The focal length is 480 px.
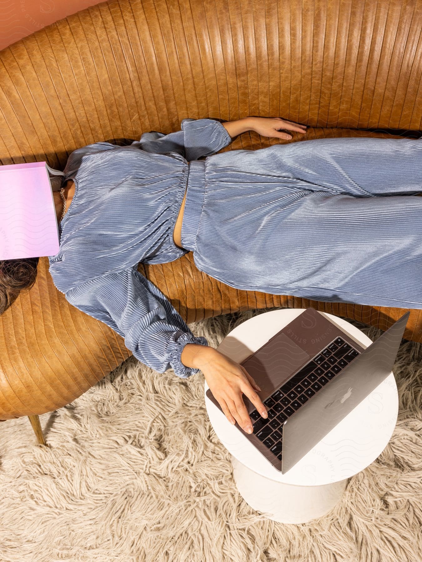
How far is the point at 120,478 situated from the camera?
1.45 meters

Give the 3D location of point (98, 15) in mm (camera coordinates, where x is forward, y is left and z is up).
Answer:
(1447, 337, 800)

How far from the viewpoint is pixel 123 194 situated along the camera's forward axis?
132 centimetres

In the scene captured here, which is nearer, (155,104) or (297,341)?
(297,341)

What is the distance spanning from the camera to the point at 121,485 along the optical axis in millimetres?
1436

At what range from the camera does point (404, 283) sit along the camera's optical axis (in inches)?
47.2

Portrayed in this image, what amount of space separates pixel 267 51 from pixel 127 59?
44 centimetres

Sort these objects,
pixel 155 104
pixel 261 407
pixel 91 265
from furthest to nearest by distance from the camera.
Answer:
pixel 155 104
pixel 91 265
pixel 261 407

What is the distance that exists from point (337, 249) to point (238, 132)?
63 centimetres

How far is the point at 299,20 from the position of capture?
4.93 ft

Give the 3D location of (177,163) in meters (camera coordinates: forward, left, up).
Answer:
(1.40, 0.10, 0.34)

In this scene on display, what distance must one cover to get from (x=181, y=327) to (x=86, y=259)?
1.04 feet

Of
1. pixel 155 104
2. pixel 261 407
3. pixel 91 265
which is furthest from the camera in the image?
pixel 155 104

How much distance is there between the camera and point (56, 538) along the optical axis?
4.49ft

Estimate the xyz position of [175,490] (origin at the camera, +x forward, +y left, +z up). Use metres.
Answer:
(1.41, 0.10, -0.61)

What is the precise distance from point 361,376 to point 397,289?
0.33 m

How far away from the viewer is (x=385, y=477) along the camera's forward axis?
1373 mm

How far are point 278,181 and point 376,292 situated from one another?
0.41 m

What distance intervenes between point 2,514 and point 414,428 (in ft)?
4.11

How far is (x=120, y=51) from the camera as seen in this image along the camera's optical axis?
1.47 meters

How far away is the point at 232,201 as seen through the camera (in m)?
1.35

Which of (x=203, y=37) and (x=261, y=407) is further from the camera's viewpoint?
(x=203, y=37)
